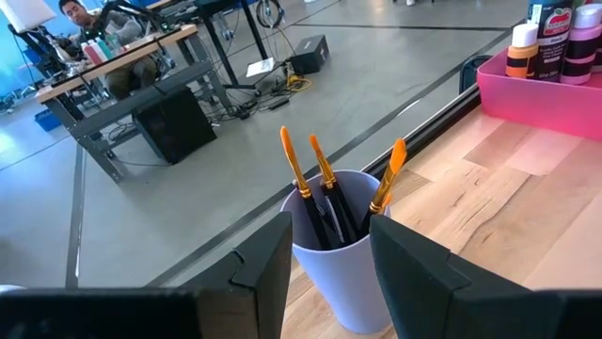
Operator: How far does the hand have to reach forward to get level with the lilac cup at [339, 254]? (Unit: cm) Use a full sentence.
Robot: Moving straight along its axis, the tool tip reaches the level of the lilac cup at [339, 254] after 6.1 cm.
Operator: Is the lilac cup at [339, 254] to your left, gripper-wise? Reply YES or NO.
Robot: NO
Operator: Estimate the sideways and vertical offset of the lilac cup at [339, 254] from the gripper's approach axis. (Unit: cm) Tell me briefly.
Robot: Move 1.1 cm to the right and 5.5 cm down.
